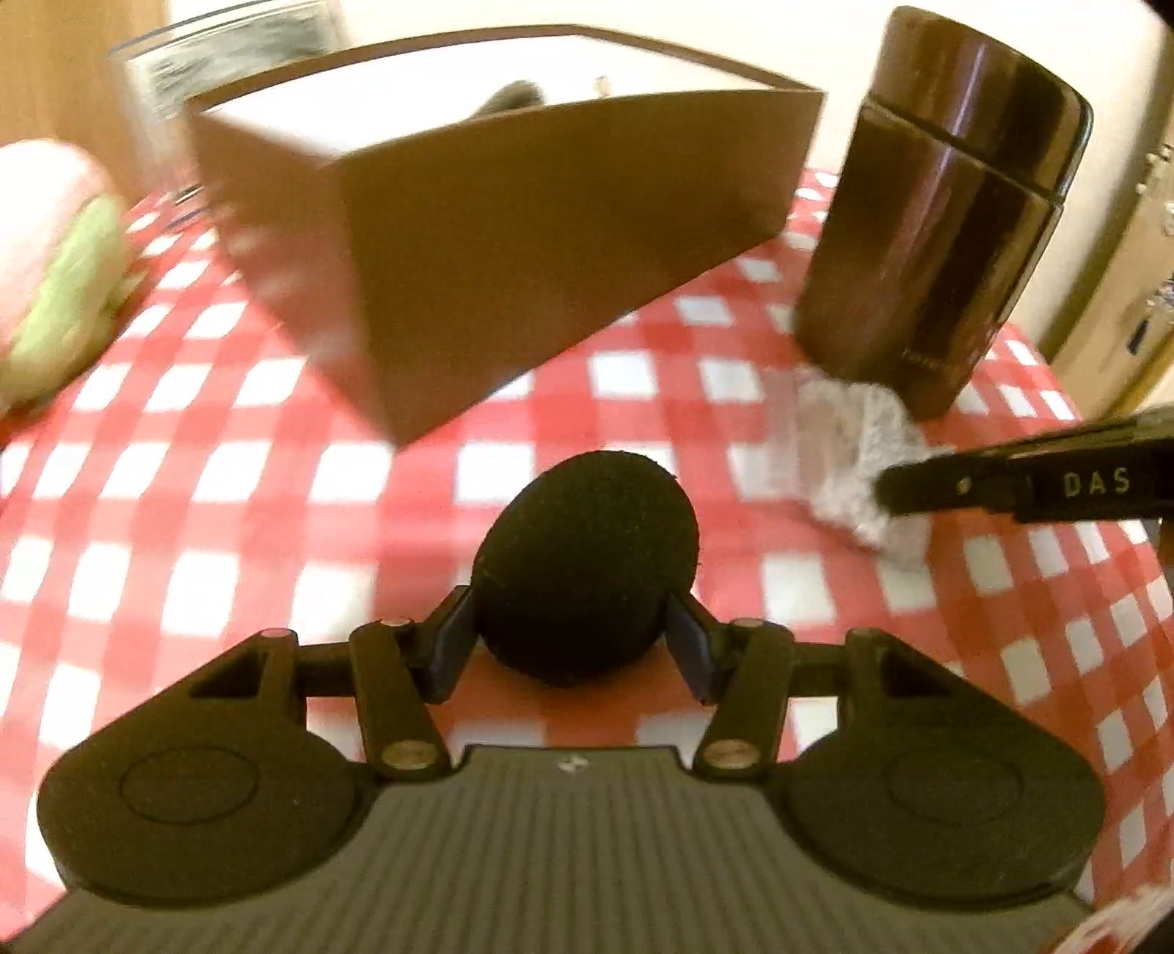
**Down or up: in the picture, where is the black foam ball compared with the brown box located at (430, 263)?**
Down

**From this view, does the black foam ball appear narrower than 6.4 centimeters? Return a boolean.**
True

